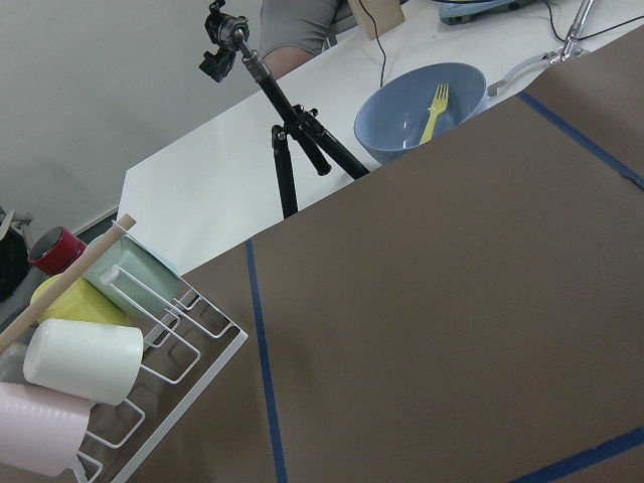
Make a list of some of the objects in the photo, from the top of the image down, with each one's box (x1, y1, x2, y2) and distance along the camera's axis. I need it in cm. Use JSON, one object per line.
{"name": "black tripod", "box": [199, 0, 368, 218], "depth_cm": 53.7}
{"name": "blue bowl", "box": [354, 62, 487, 164], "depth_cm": 74.2}
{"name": "yellow fork", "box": [420, 84, 449, 144], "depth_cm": 72.7}
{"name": "red cup", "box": [28, 226, 87, 276], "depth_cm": 62.1}
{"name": "light green cup", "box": [84, 236, 180, 319], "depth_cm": 49.7}
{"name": "white dish rack", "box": [69, 266, 248, 483], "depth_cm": 57.8}
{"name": "yellow cup", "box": [31, 275, 130, 326], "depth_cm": 45.2}
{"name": "white cup", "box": [24, 319, 144, 406], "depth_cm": 41.7}
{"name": "pink cup", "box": [0, 382, 92, 477], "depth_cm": 40.3}

